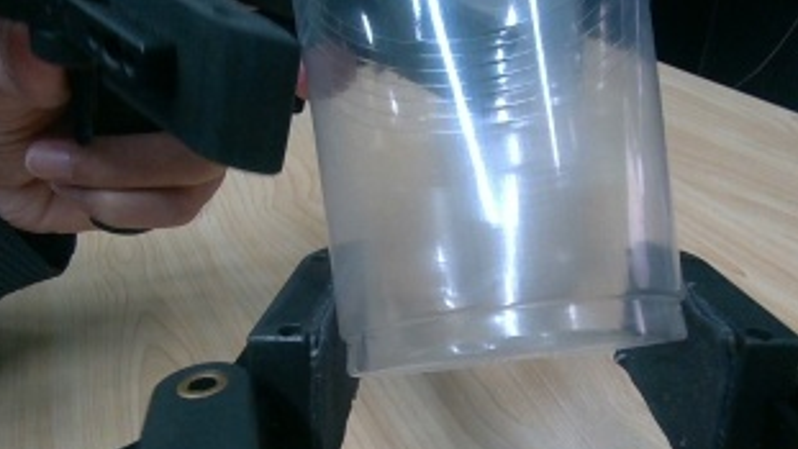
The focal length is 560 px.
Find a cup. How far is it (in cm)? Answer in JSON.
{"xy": [475, 52], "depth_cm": 7.3}
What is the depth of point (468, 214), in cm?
7.4
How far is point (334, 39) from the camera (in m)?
0.076
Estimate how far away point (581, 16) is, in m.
0.074
